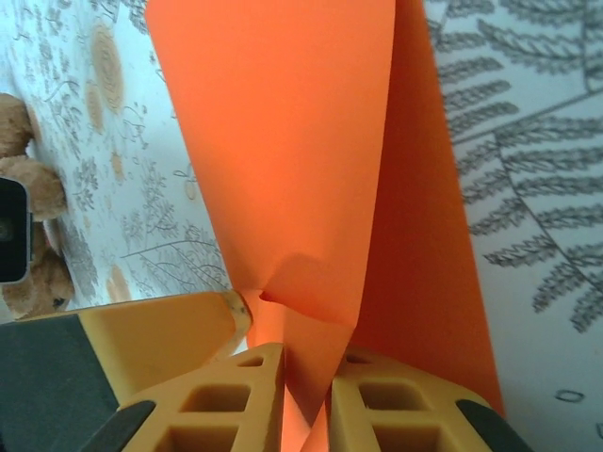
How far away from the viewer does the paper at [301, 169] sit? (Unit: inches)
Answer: 3.8 in
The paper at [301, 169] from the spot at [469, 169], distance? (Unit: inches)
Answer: 1.7 in
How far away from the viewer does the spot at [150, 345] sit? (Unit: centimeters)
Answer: 10.0 cm
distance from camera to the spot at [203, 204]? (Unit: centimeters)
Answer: 14.5 cm
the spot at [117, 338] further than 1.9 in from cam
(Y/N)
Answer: Y
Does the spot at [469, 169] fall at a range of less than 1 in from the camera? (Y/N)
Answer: N
